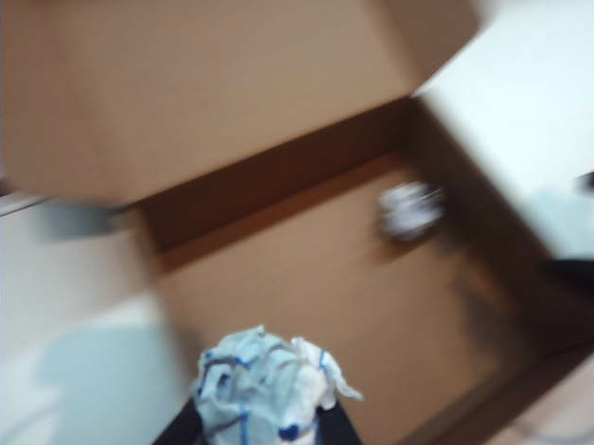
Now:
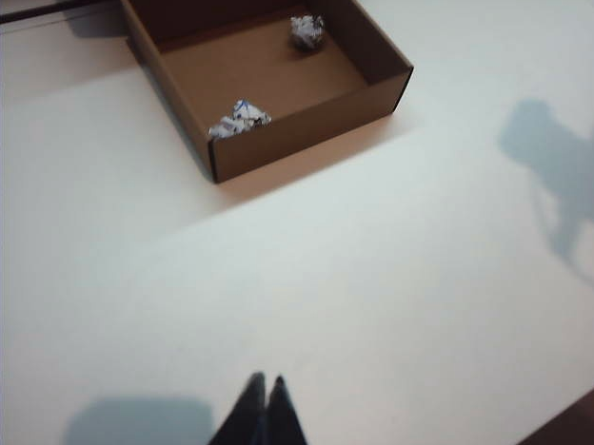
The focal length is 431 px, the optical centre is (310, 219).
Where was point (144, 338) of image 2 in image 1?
out of view
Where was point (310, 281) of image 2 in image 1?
out of view
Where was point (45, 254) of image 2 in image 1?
out of view
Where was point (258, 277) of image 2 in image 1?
out of view
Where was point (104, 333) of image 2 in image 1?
out of view
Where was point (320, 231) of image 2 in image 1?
out of view
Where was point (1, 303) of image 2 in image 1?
out of view
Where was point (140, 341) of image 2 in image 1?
out of view
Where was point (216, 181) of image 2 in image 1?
out of view
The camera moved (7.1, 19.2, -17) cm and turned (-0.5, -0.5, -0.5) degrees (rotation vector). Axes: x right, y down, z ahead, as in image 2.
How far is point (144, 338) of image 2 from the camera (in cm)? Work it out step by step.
Same point in image 1: out of view, so can't triangulate
Estimated depth: about 32.2 cm
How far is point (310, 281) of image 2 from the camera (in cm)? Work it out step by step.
Same point in image 1: out of view, so can't triangulate
Estimated depth: about 35.7 cm
